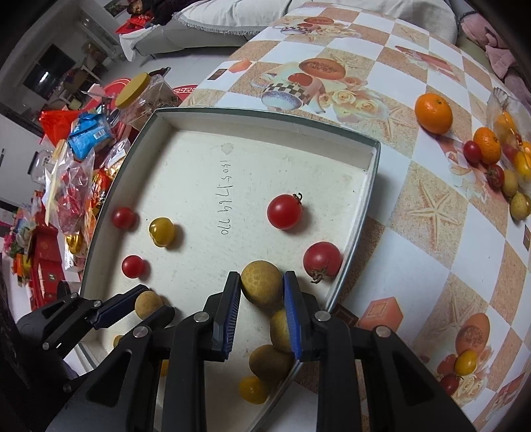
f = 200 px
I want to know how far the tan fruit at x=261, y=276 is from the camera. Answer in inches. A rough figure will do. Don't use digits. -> Four inches
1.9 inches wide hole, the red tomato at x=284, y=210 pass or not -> Yes
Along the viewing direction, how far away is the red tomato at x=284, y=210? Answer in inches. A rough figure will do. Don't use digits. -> Five inches
